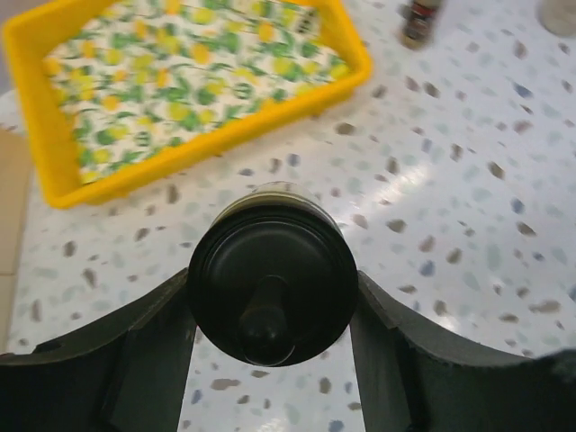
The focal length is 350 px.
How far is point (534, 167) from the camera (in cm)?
38.6
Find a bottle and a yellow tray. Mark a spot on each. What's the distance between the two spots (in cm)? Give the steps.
Bottle: at (417, 31), depth ≈ 39.6 cm
Yellow tray: at (32, 33), depth ≈ 42.0 cm
Offset across the image ≈ 45.6 cm
Depth offset = 42.0 − 39.6 = 2.4 cm
Distance = √(offset across the image² + depth offset²) = √(45.6² + 2.4²) = 45.7 cm
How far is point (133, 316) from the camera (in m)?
0.092
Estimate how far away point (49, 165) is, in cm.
37.6
